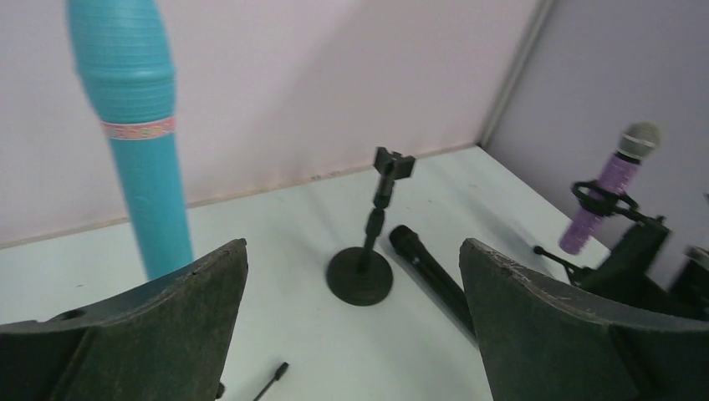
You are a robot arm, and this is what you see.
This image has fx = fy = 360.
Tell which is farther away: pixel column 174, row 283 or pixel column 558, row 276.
pixel column 558, row 276
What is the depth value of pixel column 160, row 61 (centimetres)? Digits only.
18.5
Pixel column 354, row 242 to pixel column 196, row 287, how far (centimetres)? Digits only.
55.0
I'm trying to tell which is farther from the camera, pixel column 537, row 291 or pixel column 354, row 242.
pixel column 354, row 242
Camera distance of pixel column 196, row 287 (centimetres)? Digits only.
10.1
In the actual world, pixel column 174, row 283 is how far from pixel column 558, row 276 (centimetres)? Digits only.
72.2
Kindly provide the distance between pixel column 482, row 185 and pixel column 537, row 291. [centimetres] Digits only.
80.4
